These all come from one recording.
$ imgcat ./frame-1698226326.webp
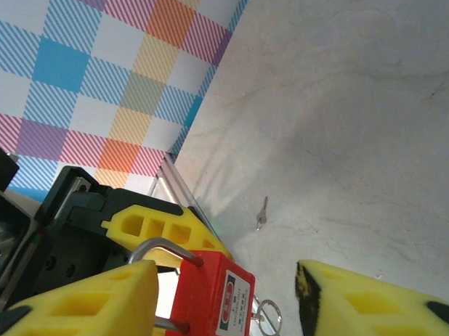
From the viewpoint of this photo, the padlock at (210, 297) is 120 mm away.
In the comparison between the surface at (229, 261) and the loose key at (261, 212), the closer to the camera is the surface at (229, 261).
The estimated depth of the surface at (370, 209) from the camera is 329 mm.
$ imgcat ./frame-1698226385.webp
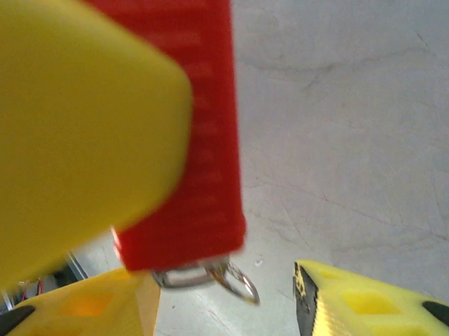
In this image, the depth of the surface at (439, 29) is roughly 286 mm.
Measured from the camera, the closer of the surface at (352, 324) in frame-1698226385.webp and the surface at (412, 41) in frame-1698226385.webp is the surface at (352, 324) in frame-1698226385.webp.
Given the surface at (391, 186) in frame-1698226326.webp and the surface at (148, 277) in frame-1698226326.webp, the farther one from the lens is the surface at (391, 186) in frame-1698226326.webp.
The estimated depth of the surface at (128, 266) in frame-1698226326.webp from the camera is 84 mm.
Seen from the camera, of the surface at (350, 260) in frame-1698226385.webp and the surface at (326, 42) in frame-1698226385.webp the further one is the surface at (326, 42) in frame-1698226385.webp.
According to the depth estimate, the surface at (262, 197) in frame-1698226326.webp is 468 mm from the camera.
